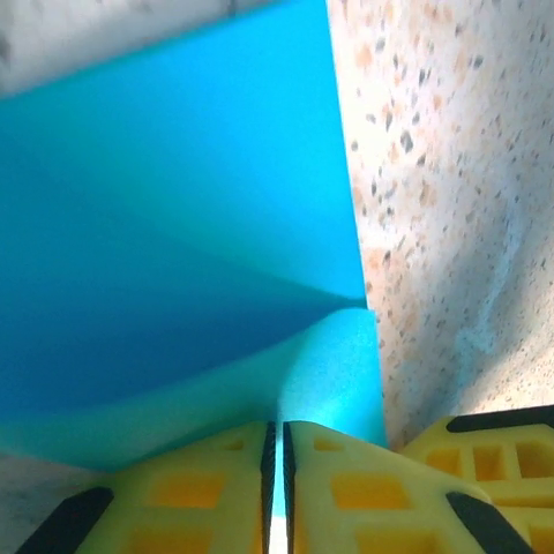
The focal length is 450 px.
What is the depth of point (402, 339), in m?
0.119
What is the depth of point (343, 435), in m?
0.081
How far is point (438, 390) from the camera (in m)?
0.146
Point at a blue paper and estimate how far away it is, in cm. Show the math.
Location: (132, 270)
Edge pixels: (108, 64), (146, 453)
Size in pixels = √((146 − 108)² + (453 − 64)²) = 391 px
Physical size ≈ 5.7 cm
Depth = focal length × physical size ÷ size in pixels = 450 × 5.7 ÷ 391 = 6.6 cm
